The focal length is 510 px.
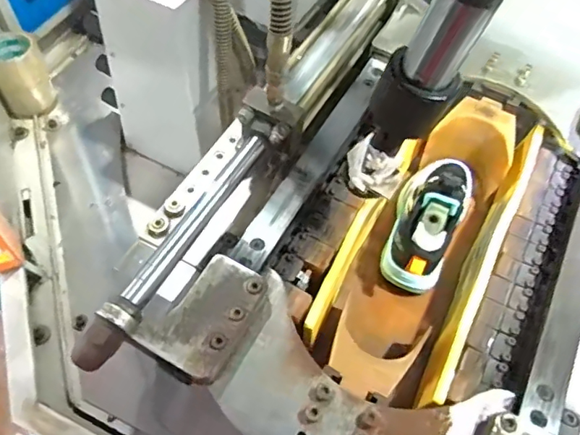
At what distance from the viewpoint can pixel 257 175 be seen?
606 mm

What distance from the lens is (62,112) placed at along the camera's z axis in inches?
38.70

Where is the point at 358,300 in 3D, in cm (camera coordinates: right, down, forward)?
(8.3, 10.1, 62.2)

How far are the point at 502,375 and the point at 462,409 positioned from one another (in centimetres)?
6.7

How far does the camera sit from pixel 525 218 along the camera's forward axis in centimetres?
59.9

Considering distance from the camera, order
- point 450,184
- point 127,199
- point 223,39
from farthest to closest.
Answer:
point 127,199 > point 223,39 > point 450,184

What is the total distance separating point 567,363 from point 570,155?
29.4 centimetres

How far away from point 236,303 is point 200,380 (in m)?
0.073

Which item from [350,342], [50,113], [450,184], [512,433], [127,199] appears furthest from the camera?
[50,113]

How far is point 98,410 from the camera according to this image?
2.232 feet

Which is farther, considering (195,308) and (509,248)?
(509,248)

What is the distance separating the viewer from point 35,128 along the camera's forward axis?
94.6 centimetres

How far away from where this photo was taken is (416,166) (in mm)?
711

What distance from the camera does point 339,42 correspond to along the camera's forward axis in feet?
2.112

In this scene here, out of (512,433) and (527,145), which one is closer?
(512,433)

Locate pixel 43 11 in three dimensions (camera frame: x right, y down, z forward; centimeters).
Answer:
(-47.6, -39.8, 99.1)

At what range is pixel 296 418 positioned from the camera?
1.425 ft

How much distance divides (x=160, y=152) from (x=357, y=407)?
63.9cm

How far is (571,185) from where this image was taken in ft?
2.038

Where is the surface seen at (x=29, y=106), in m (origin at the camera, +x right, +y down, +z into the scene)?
(-0.473, -0.201, 0.931)

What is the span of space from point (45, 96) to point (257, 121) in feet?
1.888

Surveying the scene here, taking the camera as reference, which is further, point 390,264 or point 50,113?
point 50,113

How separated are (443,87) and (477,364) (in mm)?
275
